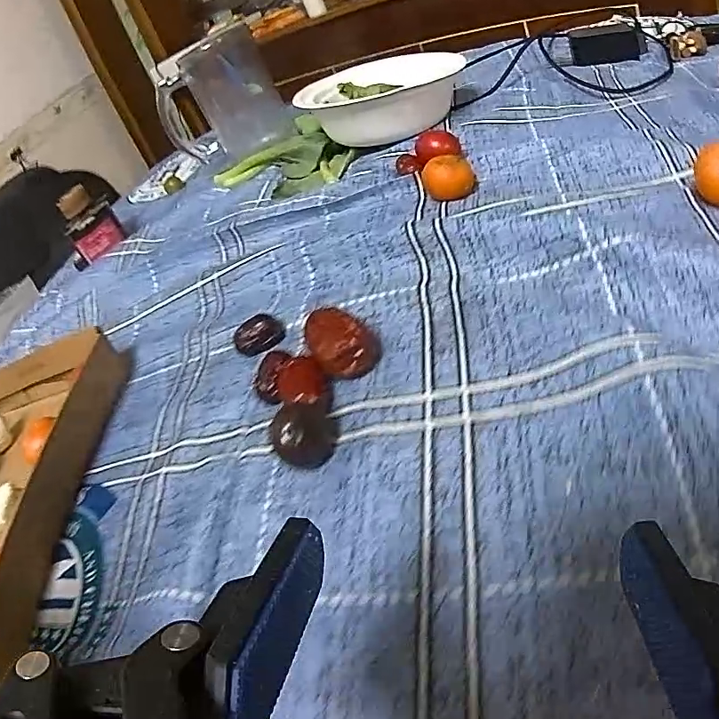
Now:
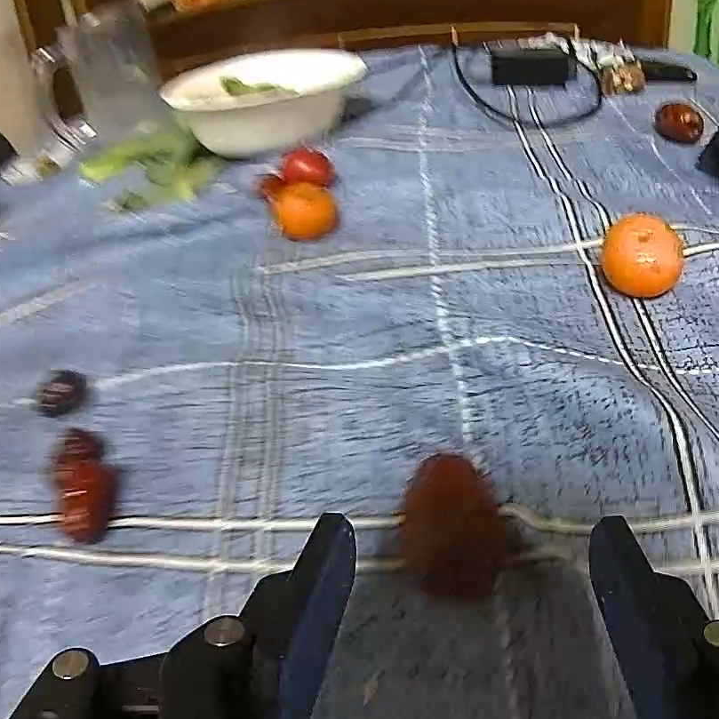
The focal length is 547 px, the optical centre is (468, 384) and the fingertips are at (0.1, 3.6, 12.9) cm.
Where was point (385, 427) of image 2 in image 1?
[550, 312]
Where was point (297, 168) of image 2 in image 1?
[429, 146]
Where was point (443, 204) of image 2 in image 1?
[561, 159]
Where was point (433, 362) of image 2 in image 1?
[580, 264]
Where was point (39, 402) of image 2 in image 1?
[235, 345]
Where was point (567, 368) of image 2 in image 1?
[682, 252]
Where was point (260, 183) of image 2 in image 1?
[396, 162]
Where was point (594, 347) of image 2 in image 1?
[700, 240]
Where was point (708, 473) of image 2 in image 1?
out of view
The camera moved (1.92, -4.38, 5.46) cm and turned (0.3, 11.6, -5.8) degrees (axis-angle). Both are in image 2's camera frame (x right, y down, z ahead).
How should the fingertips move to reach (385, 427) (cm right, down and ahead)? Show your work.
In image 1: (550, 312)
Lens distortion: small
Corrected for the turn = (550, 312) rotated by (-0.3, -11.6, 5.8) degrees = (445, 319)
Parallax in y = 319 − 427 = -108 px
Pixels from centre = 319 − 384 = -65 px
Depth = (focal length × move down − pixels from centre × move ahead) / parallax = (547 × (-4.38) − (-65) × 5.46) / (-108) = (-2395.86 − (-354.9)) / (-108) = -2040.96 / (-108) = 18.9 cm
Right of the camera = (x − centre x) × depth / focal length = (385 − 468) × 18.9 / 547 = -2.9 cm
Down from the camera = (y − centre y) × depth / focal length = (427 − 384) × 18.9 / 547 = 1.5 cm
Offset = (right, down, depth) − fingertips = (-2.9, 1.5, 18.9) − (0.1, 3.6, 12.9) = (-3.0, -2.1, 6.0) cm
Is that point where the fingertips would close? no
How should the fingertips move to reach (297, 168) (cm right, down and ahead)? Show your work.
In image 1: (429, 146)
Lens distortion: too large to triangulate
Depth by eye ≈ 28.9 cm
Right of the camera ≈ -9.9 cm
Down from the camera ≈ -12.5 cm
Offset = (right, down, depth) − fingertips = (-9.9, -12.5, 28.9) − (0.1, 3.6, 12.9) = (-10.0, -16.1, 16.0) cm
Is that point where the fingertips would close? no
